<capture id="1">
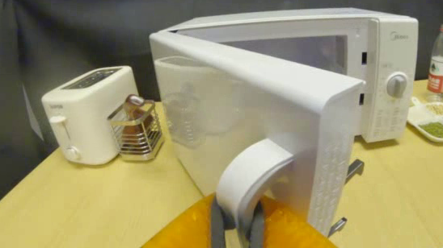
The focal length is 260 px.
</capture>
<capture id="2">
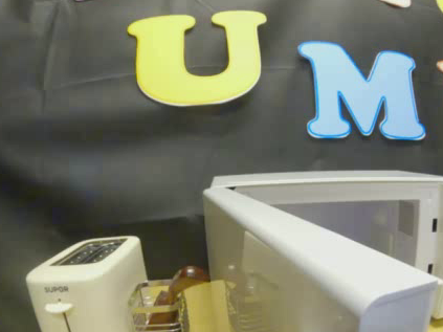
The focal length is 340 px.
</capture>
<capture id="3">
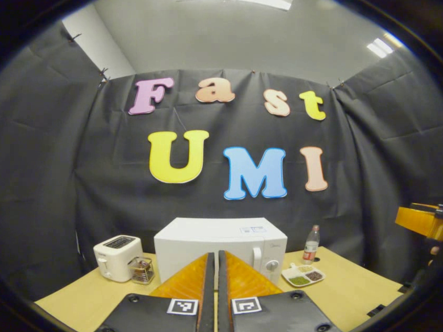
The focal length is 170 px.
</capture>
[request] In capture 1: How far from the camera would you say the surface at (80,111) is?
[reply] It's 44.5 centimeters away.
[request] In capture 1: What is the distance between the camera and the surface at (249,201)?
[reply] Roughly 11.8 centimeters from the viewpoint.
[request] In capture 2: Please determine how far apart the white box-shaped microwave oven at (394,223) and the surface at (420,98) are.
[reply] I'd say 59.3 centimeters.
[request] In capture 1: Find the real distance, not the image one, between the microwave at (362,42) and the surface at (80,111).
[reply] It comes to 52.4 centimeters.
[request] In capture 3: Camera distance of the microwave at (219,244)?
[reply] 46.5 centimeters or so.
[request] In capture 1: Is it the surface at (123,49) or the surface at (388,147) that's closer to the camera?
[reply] The surface at (388,147) is closest.
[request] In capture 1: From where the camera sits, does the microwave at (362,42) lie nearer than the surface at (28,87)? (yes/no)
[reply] yes
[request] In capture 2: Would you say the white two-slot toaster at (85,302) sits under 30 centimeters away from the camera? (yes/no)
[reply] no
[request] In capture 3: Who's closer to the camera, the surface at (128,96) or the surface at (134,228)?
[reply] That's the surface at (134,228).
